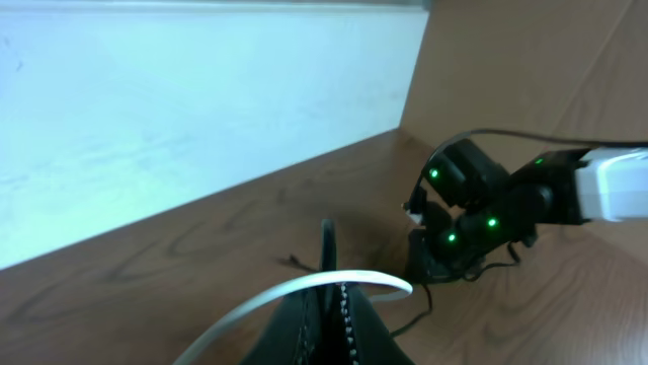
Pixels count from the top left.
(1) how much farther is pixel (313, 84) compared to pixel (73, 196)
Answer in a sentence.
Solution: How much farther pixel (313, 84) is than pixel (73, 196) from the camera: 0.232m.
(2) Tell me the distance between the camera and pixel (44, 138). Answer in a sentence.
Solution: Pixel (44, 138) is at a depth of 0.442m.
(3) depth from camera for pixel (35, 214)
Answer in a sentence.
Solution: The distance from the camera to pixel (35, 214) is 0.483m.
(4) Which is nearer to the camera, would you say: pixel (453, 34) or pixel (626, 314)? Answer in a sentence.
Solution: In this photo, of pixel (453, 34) and pixel (626, 314), the one closer to the camera is pixel (626, 314).
(5) Work out how far pixel (617, 45) is from the camera's viewpoint. Answer in a sentence.
Solution: In this image, the depth of pixel (617, 45) is roughly 0.648m.
